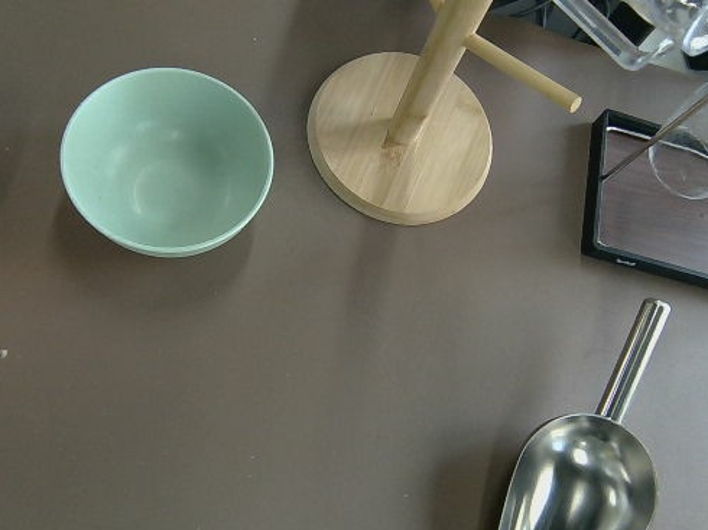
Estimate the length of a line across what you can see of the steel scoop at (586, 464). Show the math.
Physical size ≈ 9.1 cm
Edge pixels: (524, 446), (657, 485)
Size in the image = √((657 − 524)² + (485 − 446)²) = 139 px
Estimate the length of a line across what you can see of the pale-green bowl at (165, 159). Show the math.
Physical size ≈ 13.4 cm
Edge pixels: (59, 162), (273, 162)
Size in the image = 273 − 59 = 214 px
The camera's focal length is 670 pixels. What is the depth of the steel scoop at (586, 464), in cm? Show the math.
Depth = focal length × physical size / size in the image = 670 × 9.1 / 139 = 43.9 cm
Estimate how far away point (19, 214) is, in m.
0.46
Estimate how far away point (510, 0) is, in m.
0.71
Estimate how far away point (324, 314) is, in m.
0.48
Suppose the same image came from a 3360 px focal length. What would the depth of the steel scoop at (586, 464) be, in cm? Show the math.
Depth = focal length × physical size / size in the image = 3360 × 9.1 / 139 = 220.0 cm
